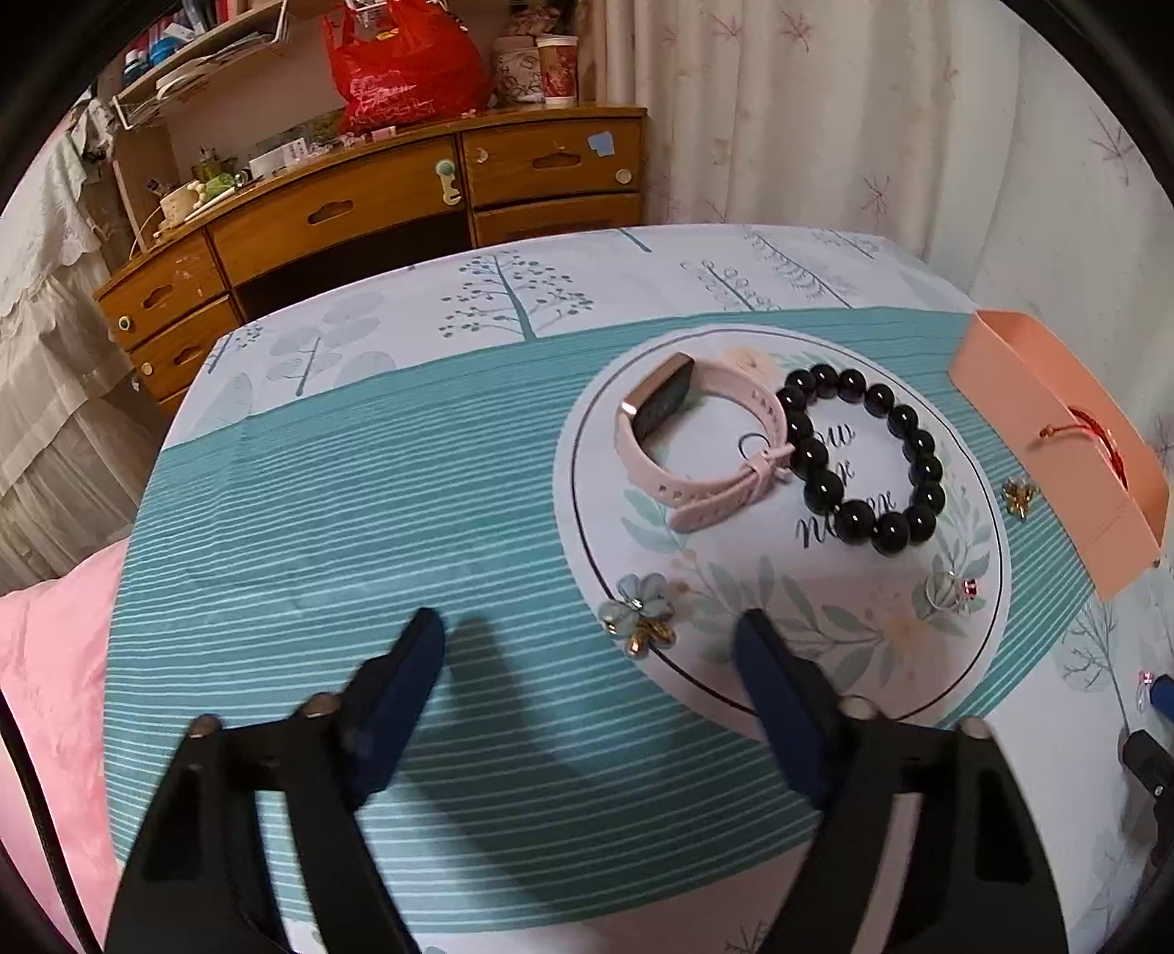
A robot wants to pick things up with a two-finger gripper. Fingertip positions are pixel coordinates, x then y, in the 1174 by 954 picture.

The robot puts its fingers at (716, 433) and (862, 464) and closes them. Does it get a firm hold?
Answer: Yes

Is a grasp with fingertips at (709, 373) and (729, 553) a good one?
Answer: Yes

